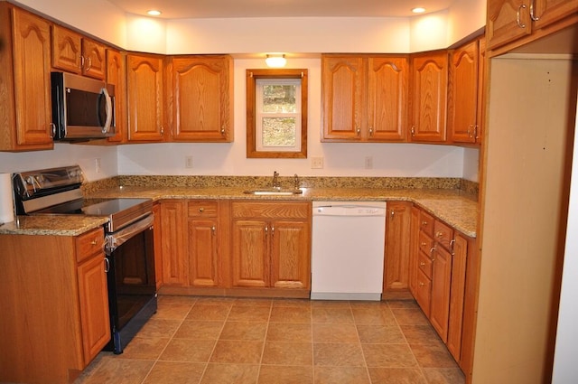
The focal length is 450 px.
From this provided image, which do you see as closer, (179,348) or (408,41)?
(179,348)

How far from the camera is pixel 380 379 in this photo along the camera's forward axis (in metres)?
2.62

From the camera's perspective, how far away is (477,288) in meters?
2.25

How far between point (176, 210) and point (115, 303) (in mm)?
1121

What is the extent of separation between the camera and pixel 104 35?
336cm

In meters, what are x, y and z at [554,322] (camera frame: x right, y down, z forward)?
(1.32, 0.65, 2.22)

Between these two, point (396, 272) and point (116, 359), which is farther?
point (396, 272)

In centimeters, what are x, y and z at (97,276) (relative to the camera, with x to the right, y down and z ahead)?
(-113, 50, 264)

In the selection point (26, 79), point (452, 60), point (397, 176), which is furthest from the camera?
point (397, 176)

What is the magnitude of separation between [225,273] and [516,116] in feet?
8.46

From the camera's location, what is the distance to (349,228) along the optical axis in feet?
12.1

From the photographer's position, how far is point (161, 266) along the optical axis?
3.81 meters

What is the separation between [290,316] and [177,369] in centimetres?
105

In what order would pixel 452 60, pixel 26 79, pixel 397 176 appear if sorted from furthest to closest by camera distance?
pixel 397 176 → pixel 452 60 → pixel 26 79

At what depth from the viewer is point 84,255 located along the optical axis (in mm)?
2482

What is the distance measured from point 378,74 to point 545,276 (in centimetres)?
223

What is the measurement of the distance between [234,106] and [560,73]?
277cm

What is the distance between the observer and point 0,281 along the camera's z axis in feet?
8.00

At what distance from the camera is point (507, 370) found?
228 centimetres

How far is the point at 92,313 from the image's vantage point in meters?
2.58

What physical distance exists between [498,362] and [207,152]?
9.90ft

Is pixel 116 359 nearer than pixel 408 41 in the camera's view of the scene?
Yes

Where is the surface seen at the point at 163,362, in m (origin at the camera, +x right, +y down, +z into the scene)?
(-0.78, 1.07, 2.78)
